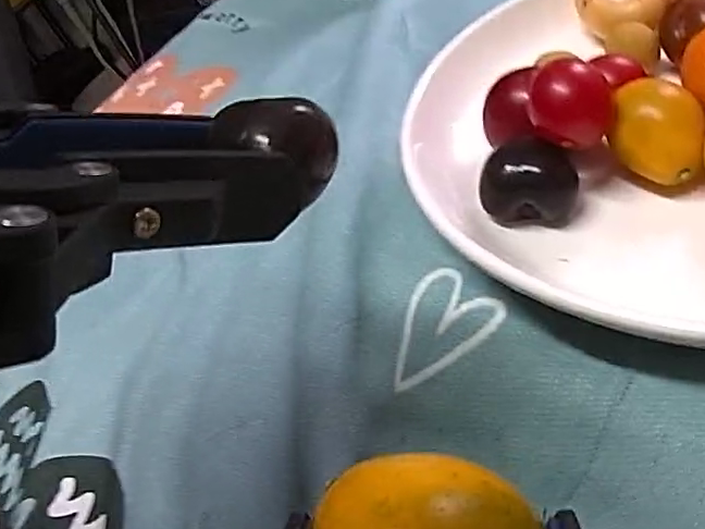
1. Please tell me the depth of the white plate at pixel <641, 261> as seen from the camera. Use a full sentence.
The depth at the white plate at pixel <641, 261> is 9 inches.
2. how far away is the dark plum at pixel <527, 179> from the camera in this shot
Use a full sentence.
The dark plum at pixel <527, 179> has a depth from the camera of 9 inches.
